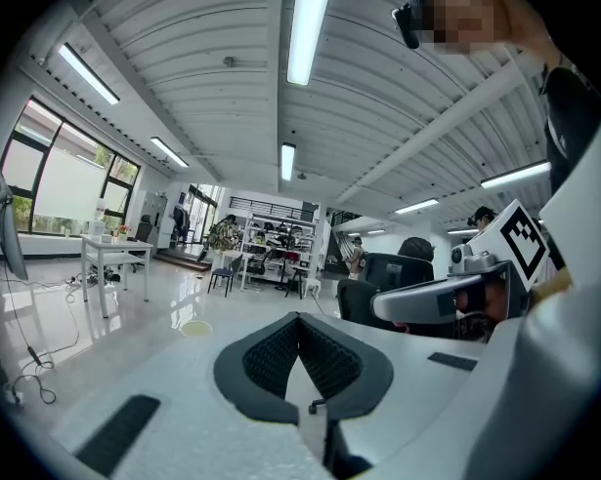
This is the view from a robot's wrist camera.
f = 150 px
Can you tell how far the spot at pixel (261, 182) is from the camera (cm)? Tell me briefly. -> Estimated at 437 cm.
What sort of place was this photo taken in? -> It is a large, bright indoor workspace with a shiny pale floor, tables, chairs and shelving.
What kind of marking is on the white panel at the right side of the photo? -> A black-and-white square fiducial marker
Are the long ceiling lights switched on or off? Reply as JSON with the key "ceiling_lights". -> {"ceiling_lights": "on"}
